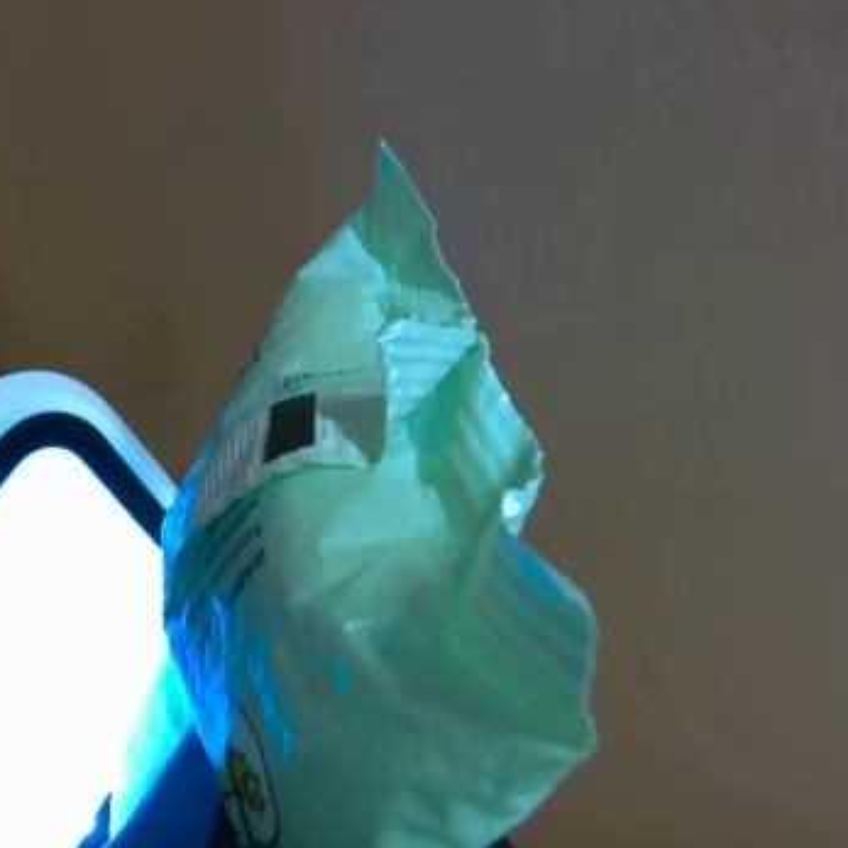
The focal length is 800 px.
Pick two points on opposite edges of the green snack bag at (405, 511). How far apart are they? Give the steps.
Real span: about 4.1 cm
Edge pixels: (166, 588), (539, 469)
Span in the image = sqrt((539 - 166)^2 + (588 - 469)^2) = 392 px
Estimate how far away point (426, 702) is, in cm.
6.4
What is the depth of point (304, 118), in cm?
18.1
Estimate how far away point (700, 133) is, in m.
0.171
